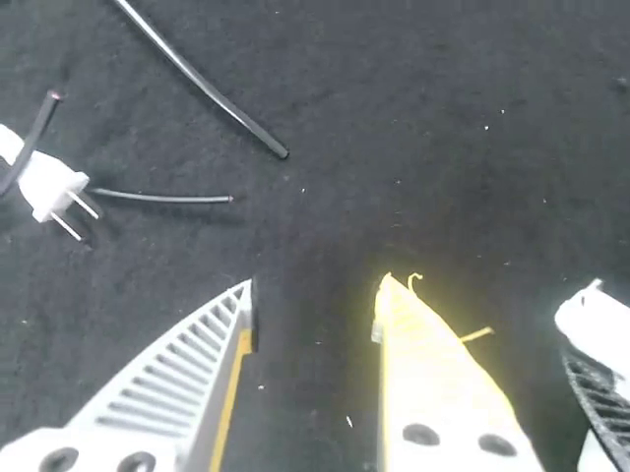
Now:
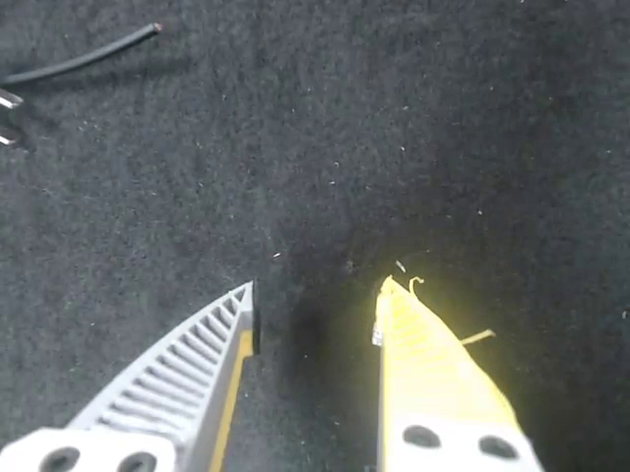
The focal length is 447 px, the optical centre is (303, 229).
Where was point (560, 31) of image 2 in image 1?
[500, 285]
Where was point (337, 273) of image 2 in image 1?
[303, 418]
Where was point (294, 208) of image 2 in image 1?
[285, 356]
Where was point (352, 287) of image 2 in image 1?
[311, 432]
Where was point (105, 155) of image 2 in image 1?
[153, 271]
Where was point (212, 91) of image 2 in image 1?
[250, 248]
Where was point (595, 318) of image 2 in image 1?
out of view
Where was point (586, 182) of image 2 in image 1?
hidden
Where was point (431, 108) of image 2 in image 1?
hidden
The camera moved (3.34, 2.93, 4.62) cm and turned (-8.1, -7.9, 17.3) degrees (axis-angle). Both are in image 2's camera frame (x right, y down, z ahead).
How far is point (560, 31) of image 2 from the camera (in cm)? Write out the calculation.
In image 1: (500, 285)
Lens distortion: small
Without the rotation = (500, 285) rotated by (8.1, 7.9, -17.3) degrees = (577, 149)
Shift in y = 149 − 31 = 118 px
Pixels from centre = 149 − 229 = -80 px
Depth = (focal length × move down − pixels from centre × move ahead) / shift = (447 × 2.93 − (-80) × 4.62) / 118 = (1309.71 − (-369.6)) / 118 = 1679.31 / 118 = 14.2 cm
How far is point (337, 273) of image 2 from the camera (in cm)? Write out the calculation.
In image 1: (303, 418)
Lens distortion: small
Without the rotation = (303, 418) rotated by (8.1, 7.9, -17.3) degrees = (408, 333)
Shift in x = 408 − 337 = 71 px
Pixels from centre = 408 − 303 = 105 px
Depth = (focal length × move right − pixels from centre × move ahead) / shift = (447 × 3.34 − 105 × 4.62) / 71 = (1492.98 − 485.1) / 71 = 1007.88 / 71 = 14.2 cm
